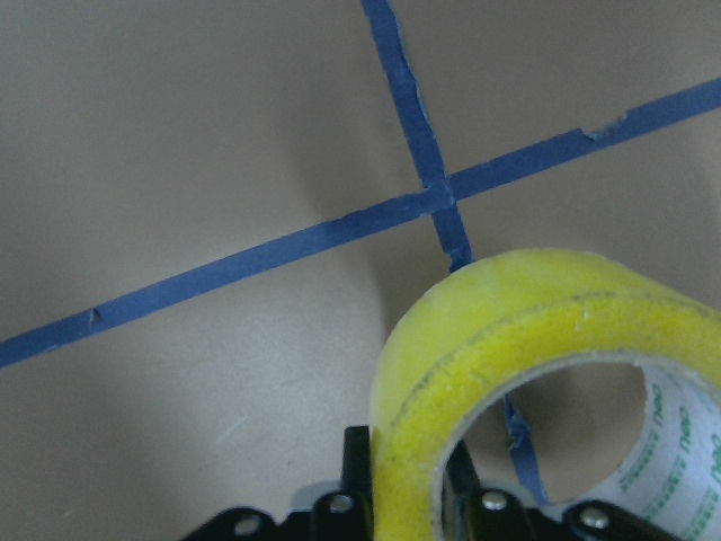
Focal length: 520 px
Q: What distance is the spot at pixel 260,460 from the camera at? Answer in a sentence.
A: The estimated depth of the spot at pixel 260,460 from the camera is 209 mm.
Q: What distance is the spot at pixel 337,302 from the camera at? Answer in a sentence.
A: The estimated depth of the spot at pixel 337,302 from the camera is 195 mm.
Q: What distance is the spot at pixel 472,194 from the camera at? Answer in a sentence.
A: The estimated depth of the spot at pixel 472,194 from the camera is 186 mm.
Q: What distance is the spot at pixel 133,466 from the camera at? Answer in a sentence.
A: The estimated depth of the spot at pixel 133,466 from the camera is 209 mm.
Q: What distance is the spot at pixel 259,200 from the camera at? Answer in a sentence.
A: The estimated depth of the spot at pixel 259,200 from the camera is 186 mm.
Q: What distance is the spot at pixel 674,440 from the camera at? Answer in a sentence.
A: The estimated depth of the spot at pixel 674,440 from the camera is 148 mm.
